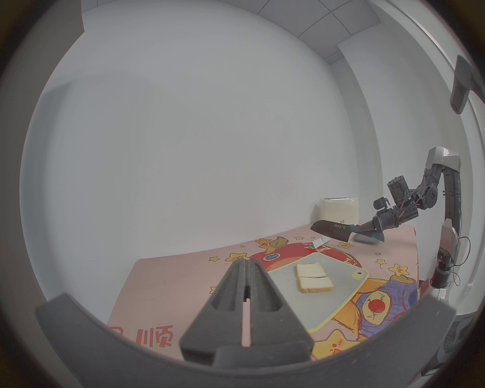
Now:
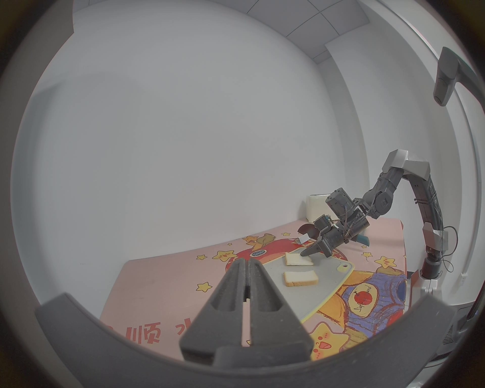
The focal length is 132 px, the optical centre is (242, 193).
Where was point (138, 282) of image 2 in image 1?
[150, 282]
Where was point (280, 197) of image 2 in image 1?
[294, 200]
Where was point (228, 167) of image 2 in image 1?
[243, 168]
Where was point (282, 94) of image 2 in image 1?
[296, 95]
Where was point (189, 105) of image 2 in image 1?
[204, 105]
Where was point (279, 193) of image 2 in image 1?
[292, 196]
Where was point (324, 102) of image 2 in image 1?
[338, 104]
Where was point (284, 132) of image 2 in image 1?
[299, 134]
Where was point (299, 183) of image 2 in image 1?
[313, 186]
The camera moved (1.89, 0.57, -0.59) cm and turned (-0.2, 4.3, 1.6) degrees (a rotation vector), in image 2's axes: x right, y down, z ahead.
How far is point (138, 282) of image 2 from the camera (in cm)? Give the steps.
Match in image 1: (150, 282)
Lens distortion: too large to triangulate
Estimated depth ≈ 24.5 cm
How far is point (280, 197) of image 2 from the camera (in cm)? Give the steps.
Match in image 1: (294, 200)
Lens distortion: small
Corrected for the turn = (294, 200) rotated by (0.2, -4.3, -1.6) degrees = (283, 198)
Shift in x = 283 - 280 = 3 px, too small to triangulate
Estimated depth ≈ 73.0 cm
